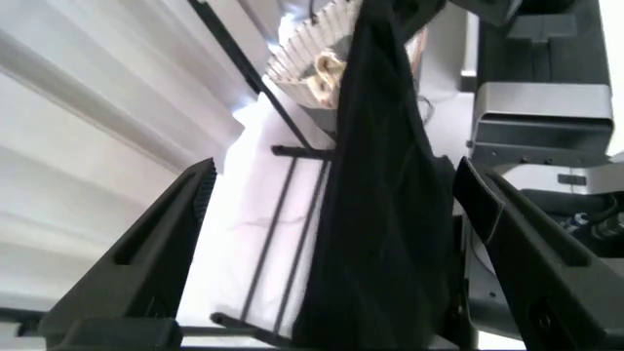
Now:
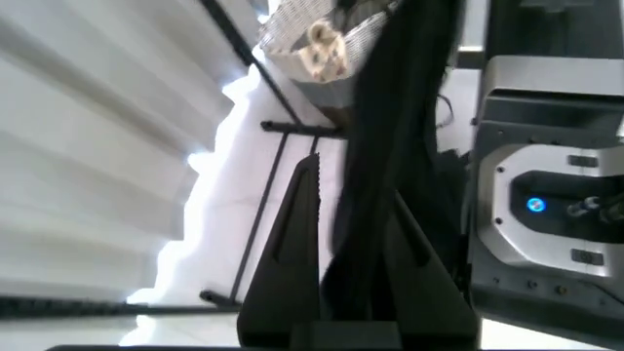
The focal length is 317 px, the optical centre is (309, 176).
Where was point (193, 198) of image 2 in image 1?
[205, 220]
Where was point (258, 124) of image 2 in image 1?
[269, 148]
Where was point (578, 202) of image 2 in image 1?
[568, 218]
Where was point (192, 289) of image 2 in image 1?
[203, 311]
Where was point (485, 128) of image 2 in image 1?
[479, 149]
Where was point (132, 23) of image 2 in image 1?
[151, 57]
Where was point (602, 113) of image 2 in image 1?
[590, 134]
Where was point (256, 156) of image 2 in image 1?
[267, 179]
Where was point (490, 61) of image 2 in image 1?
[482, 87]
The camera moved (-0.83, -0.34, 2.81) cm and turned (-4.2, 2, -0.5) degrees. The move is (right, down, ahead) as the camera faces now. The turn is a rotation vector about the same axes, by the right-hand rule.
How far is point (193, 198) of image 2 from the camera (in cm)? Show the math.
In image 1: (205, 220)
Lens distortion: small
Without the rotation = (205, 220) rotated by (4.2, -2, 0.5) degrees = (193, 196)
Disparity in y = 196 - 198 = -2 px, too small to triangulate
Estimated depth: about 129.7 cm
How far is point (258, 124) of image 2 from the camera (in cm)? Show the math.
In image 1: (269, 148)
Lens distortion: small
Without the rotation = (269, 148) rotated by (4.2, -2, 0.5) degrees = (258, 124)
Disparity in x = 258 - 258 = 0 px, too small to triangulate
Estimated depth: about 135.6 cm
